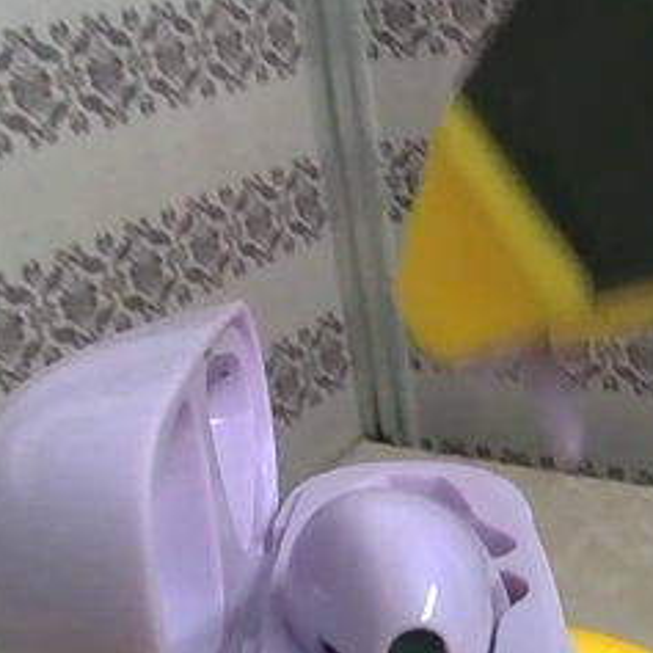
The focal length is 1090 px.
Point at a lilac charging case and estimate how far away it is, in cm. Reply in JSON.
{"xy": [128, 535], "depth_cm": 5.6}
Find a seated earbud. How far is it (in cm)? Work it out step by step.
Pixel: (398, 599)
Edges: (287, 569), (495, 633)
Span in pixels = √((495 − 287)² + (633 − 569)²) = 218 px
Physical span ≈ 1.3 cm
Distance = focal length × physical span ÷ span in pixels = 1090 × 1.3 ÷ 218 = 6.5 cm
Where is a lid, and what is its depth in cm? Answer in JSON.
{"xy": [122, 480], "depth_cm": 5.8}
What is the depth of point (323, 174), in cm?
88.5
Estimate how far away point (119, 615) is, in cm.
5.6
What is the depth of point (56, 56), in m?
0.66
